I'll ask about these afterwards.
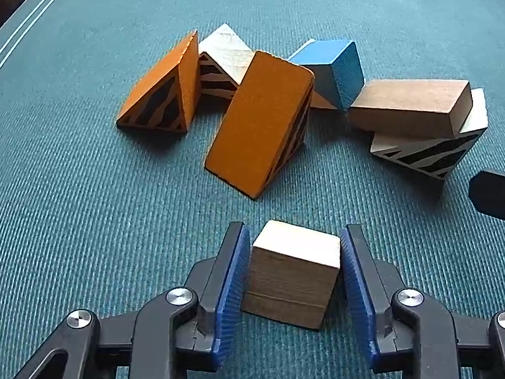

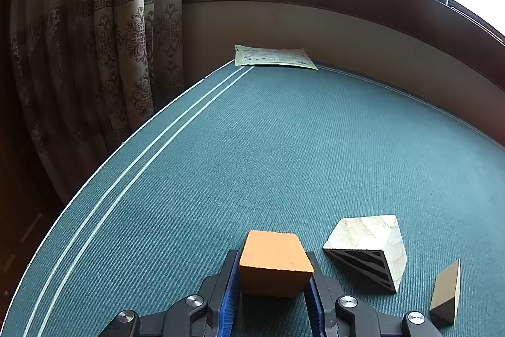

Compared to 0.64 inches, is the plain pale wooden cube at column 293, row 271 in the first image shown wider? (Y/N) Y
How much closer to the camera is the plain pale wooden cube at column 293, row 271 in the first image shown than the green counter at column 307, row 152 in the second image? 3.7 inches
